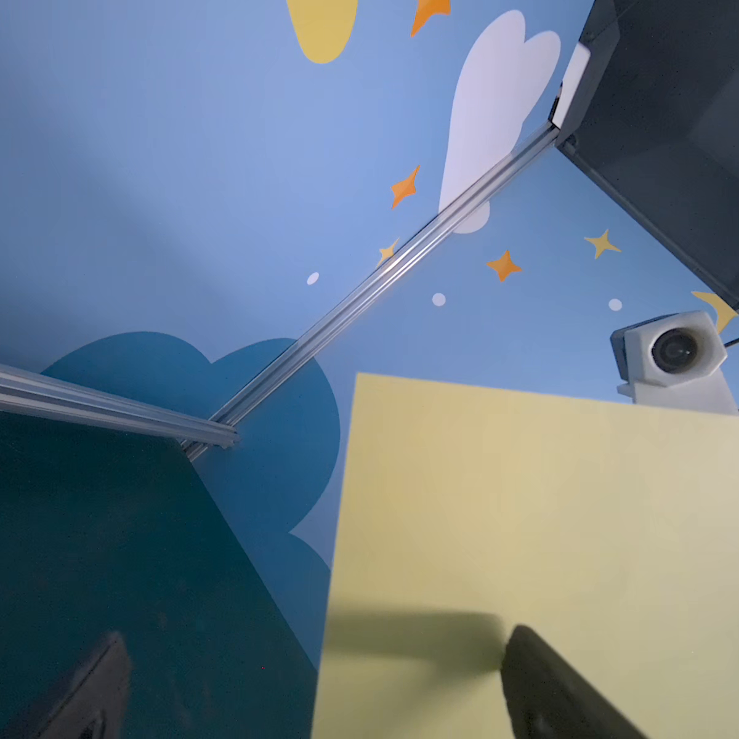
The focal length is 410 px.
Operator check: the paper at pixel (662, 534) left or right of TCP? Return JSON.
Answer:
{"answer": "right"}
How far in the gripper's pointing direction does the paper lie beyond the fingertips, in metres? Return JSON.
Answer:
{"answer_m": 0.012}
